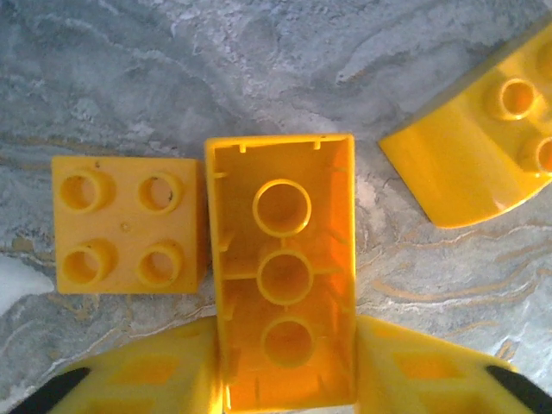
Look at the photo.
Work out how far the spot at pixel x=355, y=185 is from the camera's viewpoint. Report lengths in centimetres. A rough figure will do. Reply in plain English. 10 cm, roughly.
Can you tell how far the spot at pixel x=12, y=249 is from the camera (centimetres)? A rough figure will do. Reply in plain English. It's roughly 9 cm from the lens.
Does the spot at pixel x=441, y=197 lie beyond 20 cm of the camera? No.
What depth does the camera see the spot at pixel x=97, y=234 at (centimetres)? A rough figure will do. Reply in plain English. Depth: 7 cm.
Estimate the distance that separates the spot at pixel x=441, y=197 and the spot at pixel x=97, y=234. Report lengths in centimetres. A rough figure will do. Reply in plain English. Roughly 9 cm.
Looking at this photo, what's the depth of the spot at pixel x=241, y=385 (centimetres)? A rough figure will do. Reply in plain English. The camera is 8 cm from the spot at pixel x=241, y=385.
